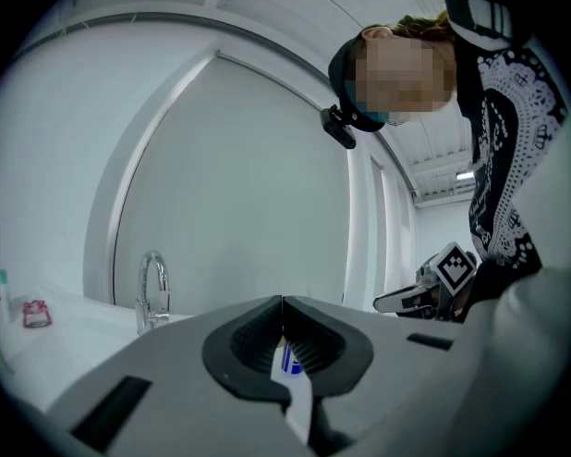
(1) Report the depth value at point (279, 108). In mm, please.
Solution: about 895 millimetres
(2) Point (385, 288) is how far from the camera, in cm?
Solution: about 169.9 centimetres
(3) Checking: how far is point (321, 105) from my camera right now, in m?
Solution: about 1.167 metres
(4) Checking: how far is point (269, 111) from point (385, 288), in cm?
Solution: about 249.3 centimetres
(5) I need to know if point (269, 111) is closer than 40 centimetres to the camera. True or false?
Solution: false
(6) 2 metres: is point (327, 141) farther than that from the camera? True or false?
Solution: false
